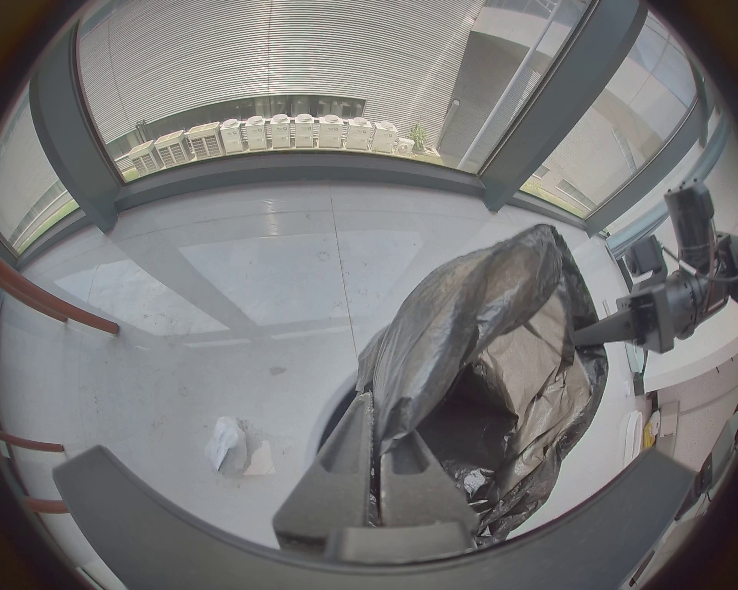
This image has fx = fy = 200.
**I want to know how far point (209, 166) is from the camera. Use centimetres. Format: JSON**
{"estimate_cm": 45.7}

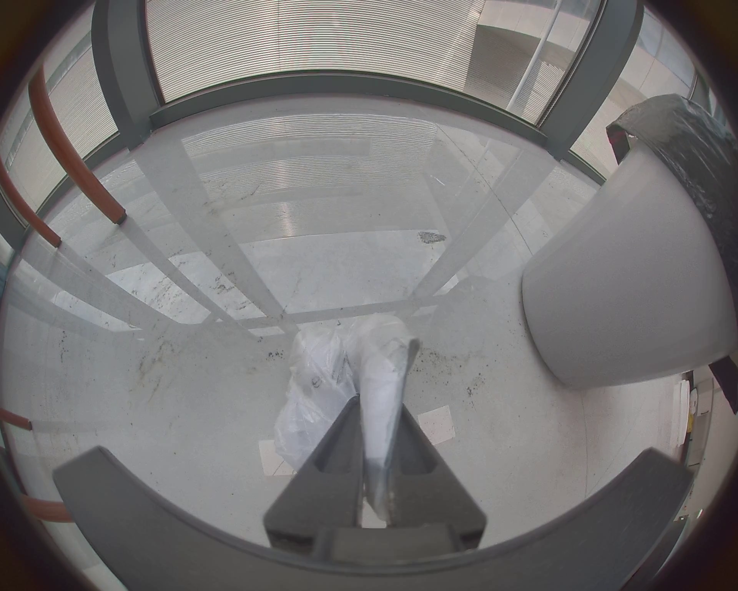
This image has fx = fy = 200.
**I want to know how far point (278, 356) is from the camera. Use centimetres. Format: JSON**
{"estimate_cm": 14.0}

